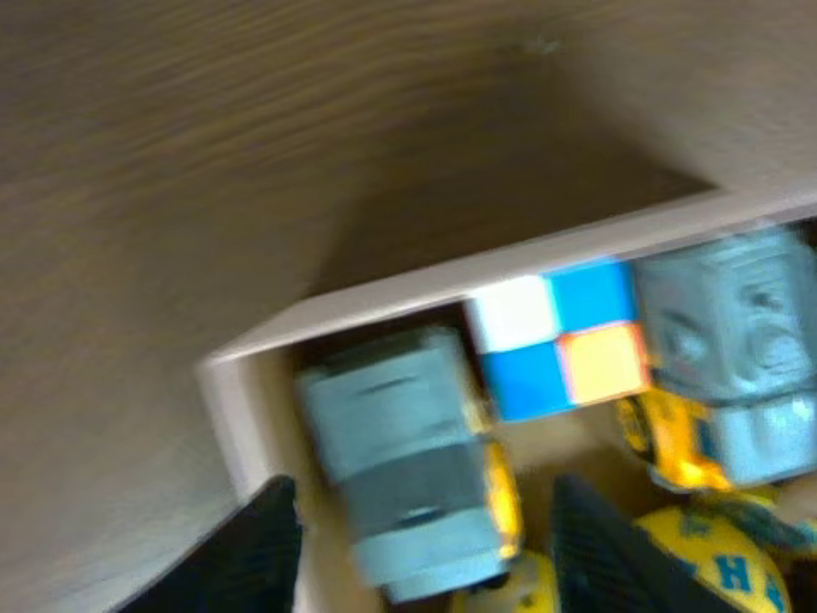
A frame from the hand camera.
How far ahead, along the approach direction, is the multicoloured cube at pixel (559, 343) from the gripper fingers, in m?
Approx. 0.090m.
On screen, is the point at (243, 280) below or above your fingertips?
In the photo, the point at (243, 280) is above the fingertips.
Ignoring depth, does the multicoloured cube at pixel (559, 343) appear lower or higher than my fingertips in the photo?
In the photo, the multicoloured cube at pixel (559, 343) appears higher than the fingertips.
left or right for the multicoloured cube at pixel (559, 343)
I'd say right.
